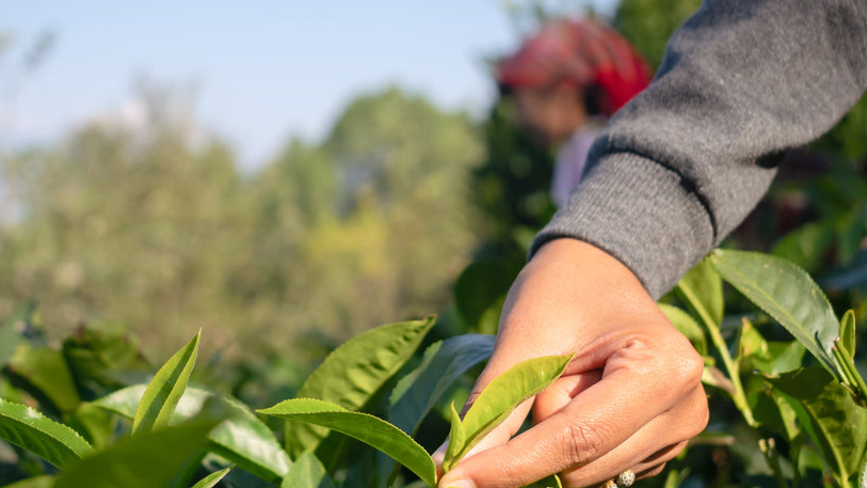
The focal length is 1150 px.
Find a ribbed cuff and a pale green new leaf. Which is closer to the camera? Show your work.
Ribbed cuff: at (638, 219), depth ~ 64.4 cm
Pale green new leaf: at (14, 424), depth ~ 48.0 cm
Depths: 48.0 < 64.4
Closer: pale green new leaf
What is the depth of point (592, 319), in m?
0.586
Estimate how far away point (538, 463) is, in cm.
51.0
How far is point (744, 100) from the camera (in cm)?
67.3
